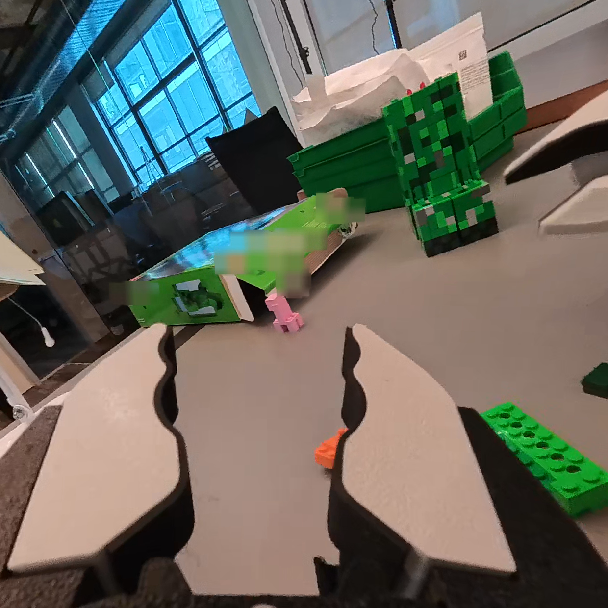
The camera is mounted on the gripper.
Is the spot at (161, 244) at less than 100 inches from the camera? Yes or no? No
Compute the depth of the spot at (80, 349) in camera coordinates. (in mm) Depth: 3531 millimetres.
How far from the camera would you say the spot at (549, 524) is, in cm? 7 centimetres from the camera.
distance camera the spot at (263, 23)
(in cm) It's roughly 405 centimetres from the lens.
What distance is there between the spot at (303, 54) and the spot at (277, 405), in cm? About 190 centimetres apart.
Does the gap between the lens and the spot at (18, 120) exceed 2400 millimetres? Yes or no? Yes
